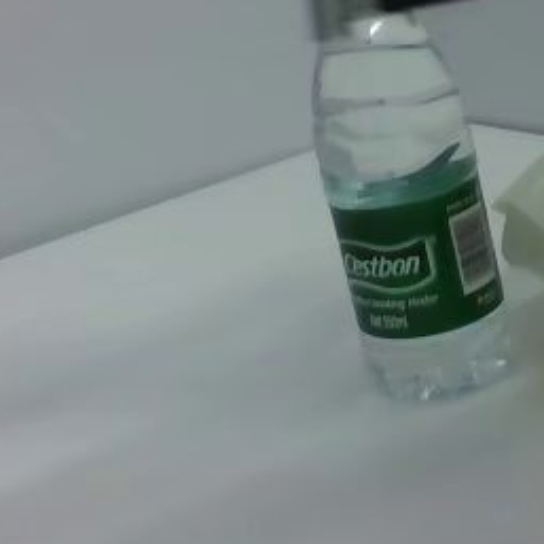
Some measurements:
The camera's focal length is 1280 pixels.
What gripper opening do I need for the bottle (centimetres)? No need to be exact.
6

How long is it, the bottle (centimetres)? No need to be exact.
15

